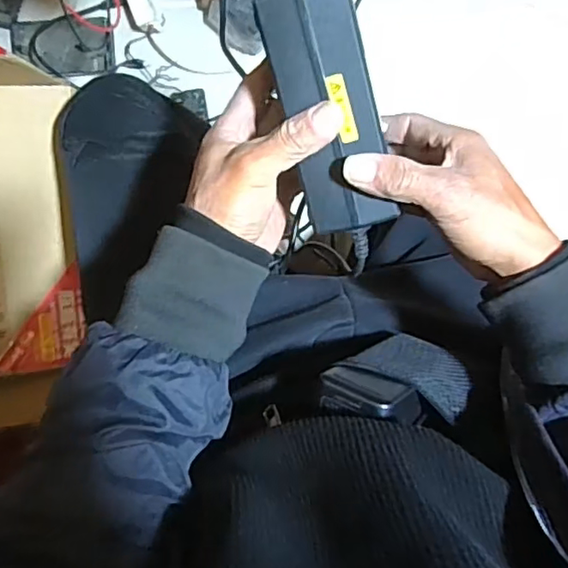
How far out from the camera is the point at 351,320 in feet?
1.67

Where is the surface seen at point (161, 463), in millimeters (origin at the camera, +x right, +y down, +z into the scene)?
(-71, 104, 351)

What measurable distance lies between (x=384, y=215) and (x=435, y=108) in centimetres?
68.4

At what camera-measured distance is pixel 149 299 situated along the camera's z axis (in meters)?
0.36

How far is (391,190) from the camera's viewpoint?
345 mm

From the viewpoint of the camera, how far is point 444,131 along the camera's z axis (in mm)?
378

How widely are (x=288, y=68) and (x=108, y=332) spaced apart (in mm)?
191

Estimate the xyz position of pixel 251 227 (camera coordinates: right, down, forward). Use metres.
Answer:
(-0.019, -0.035, 0.360)

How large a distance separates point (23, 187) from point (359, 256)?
422 mm

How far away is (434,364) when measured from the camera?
43.1 centimetres

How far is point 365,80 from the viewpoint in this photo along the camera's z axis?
0.35 metres

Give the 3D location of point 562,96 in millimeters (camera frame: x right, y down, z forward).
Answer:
(448, -302, 915)

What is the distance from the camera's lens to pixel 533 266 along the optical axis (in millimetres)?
351

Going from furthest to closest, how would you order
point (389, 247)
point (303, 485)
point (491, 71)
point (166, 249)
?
point (491, 71), point (389, 247), point (166, 249), point (303, 485)

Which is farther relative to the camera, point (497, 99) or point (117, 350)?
point (497, 99)

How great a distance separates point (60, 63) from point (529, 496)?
35.16 inches

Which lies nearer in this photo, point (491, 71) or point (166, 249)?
point (166, 249)

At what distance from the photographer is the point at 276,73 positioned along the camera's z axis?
0.35m

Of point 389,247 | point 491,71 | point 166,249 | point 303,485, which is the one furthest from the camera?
point 491,71

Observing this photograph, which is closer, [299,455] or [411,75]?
[299,455]

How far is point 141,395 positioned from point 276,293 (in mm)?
221

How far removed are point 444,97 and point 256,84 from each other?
0.66m

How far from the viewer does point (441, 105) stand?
0.97 meters
